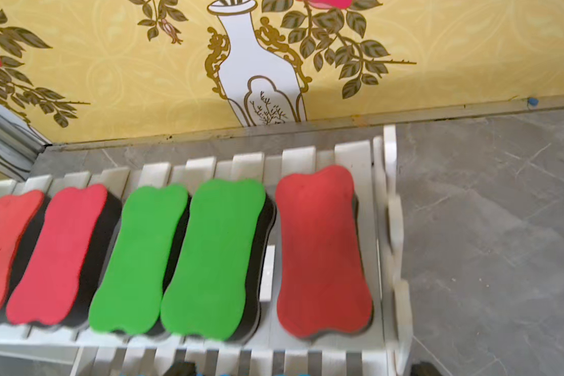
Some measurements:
**How far into the scene is the red eraser seen at column 324, row 295, counting from the camera? Tell me briefly.**
Roughly 5.6 inches.

**How far into the scene is the green eraser seen at column 127, row 302, counting from the camera? Tell me briefly.**
Roughly 6.1 inches.

**Estimate the actual length of the red eraser seen at column 324, row 295. Tell me briefly.**
It's 2.7 inches long.

**How wide is the red eraser seen at column 324, row 295, for grasping purposes? Tell me briefly.**
It measures about 1.3 inches.

